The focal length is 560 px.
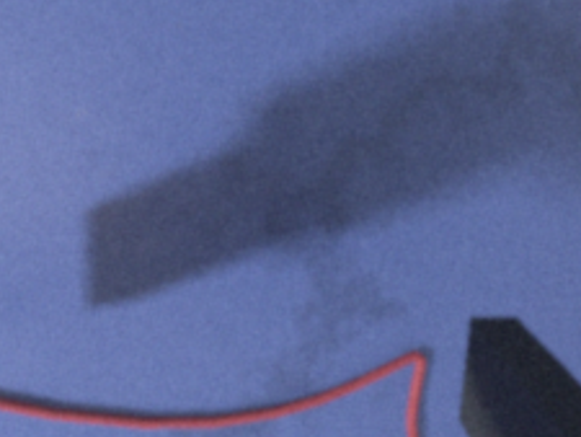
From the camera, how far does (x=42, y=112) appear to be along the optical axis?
128 mm

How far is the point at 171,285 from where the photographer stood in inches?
5.73

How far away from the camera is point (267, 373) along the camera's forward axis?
158mm

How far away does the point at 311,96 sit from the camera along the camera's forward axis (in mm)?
143

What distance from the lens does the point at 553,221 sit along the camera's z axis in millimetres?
171

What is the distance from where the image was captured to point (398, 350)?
0.549 feet

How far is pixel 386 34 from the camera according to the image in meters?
0.14

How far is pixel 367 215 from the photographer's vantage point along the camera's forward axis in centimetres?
15.5
